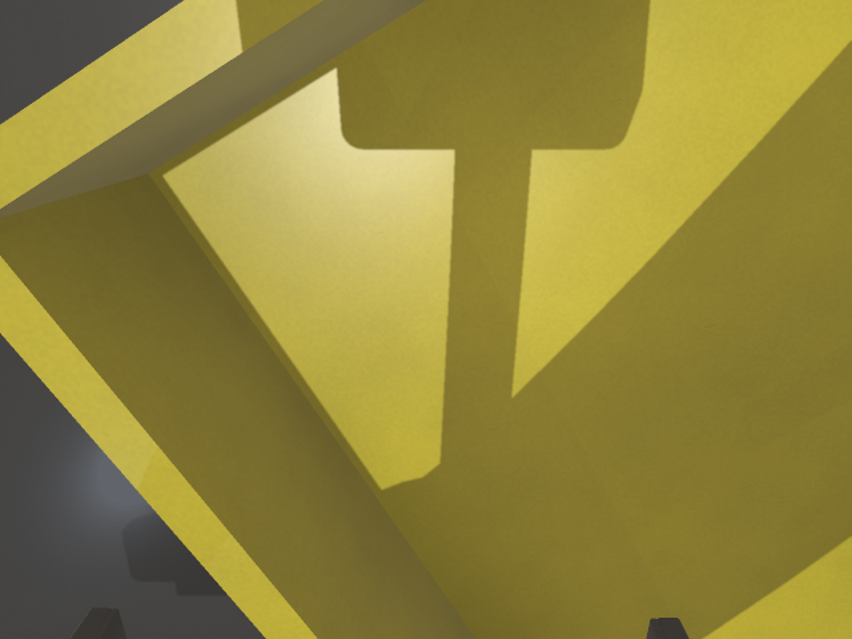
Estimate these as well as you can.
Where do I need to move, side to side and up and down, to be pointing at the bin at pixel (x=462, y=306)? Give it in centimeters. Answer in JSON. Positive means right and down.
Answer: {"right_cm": 1.5, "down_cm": -5.3}
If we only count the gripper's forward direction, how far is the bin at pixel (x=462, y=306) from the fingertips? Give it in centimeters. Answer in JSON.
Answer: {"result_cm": 3.7}
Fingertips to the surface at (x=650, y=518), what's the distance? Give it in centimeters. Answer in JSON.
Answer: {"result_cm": 7.2}
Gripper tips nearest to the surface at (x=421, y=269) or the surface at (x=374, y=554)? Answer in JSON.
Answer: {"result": "surface at (x=374, y=554)"}
